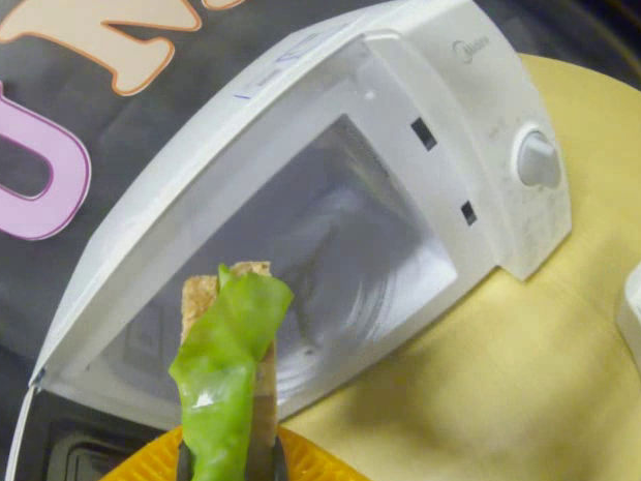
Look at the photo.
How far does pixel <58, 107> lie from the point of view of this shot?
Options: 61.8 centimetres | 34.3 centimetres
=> 34.3 centimetres
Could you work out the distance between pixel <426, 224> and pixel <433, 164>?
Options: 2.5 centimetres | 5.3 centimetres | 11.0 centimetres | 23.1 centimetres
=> 5.3 centimetres
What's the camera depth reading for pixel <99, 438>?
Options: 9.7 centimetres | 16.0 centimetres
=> 16.0 centimetres
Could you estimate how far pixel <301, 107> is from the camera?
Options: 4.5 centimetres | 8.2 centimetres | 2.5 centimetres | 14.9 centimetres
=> 14.9 centimetres
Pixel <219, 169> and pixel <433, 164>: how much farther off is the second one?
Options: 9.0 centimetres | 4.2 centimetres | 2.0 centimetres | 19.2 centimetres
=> 4.2 centimetres
